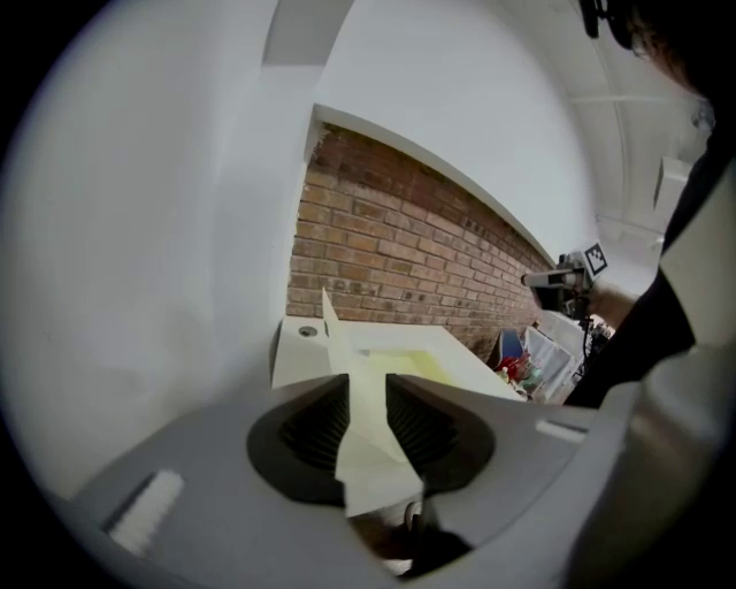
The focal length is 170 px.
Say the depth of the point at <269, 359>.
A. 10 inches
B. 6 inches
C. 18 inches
C. 18 inches
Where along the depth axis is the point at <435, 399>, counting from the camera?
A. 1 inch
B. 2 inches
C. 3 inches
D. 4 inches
C. 3 inches
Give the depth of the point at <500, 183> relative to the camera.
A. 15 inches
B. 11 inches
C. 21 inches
C. 21 inches
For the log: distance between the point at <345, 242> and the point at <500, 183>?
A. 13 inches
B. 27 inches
B. 27 inches
